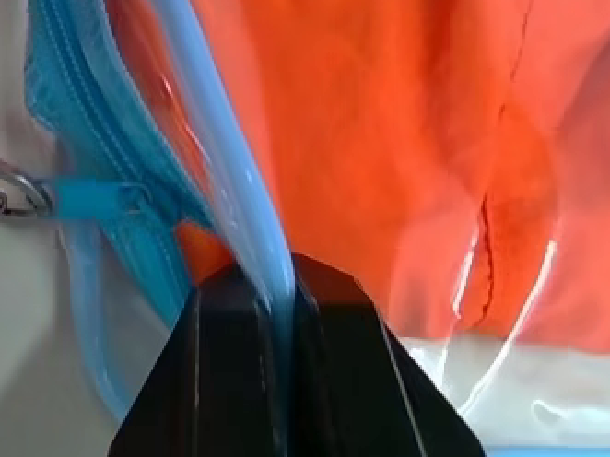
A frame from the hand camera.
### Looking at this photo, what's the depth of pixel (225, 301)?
Estimated at 0.075 metres.

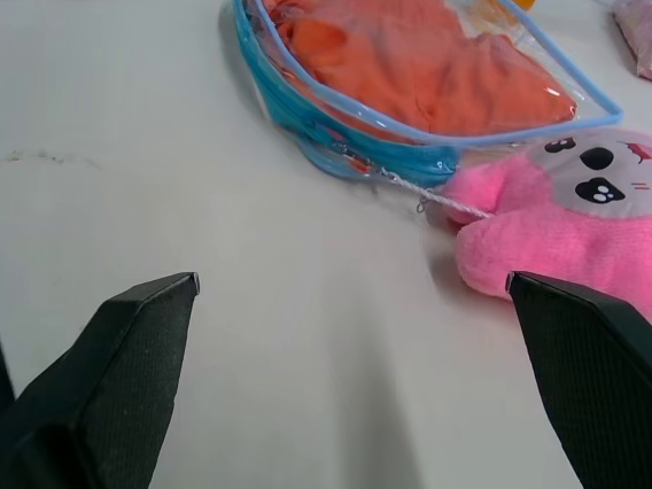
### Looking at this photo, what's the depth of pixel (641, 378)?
Estimated at 0.062 metres.

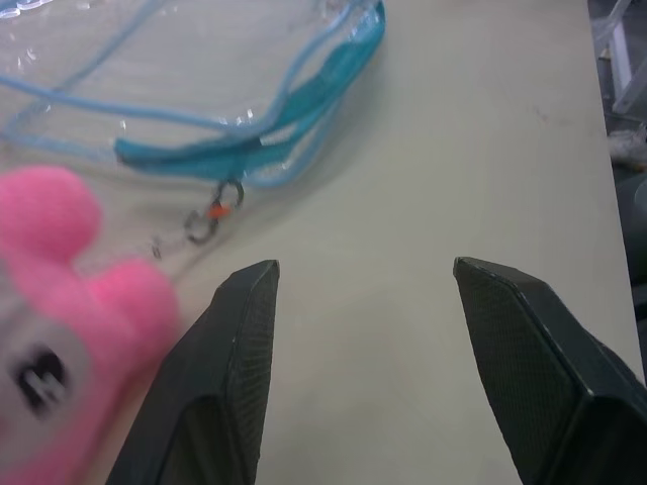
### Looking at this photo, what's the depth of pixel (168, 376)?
Estimated at 0.061 metres.

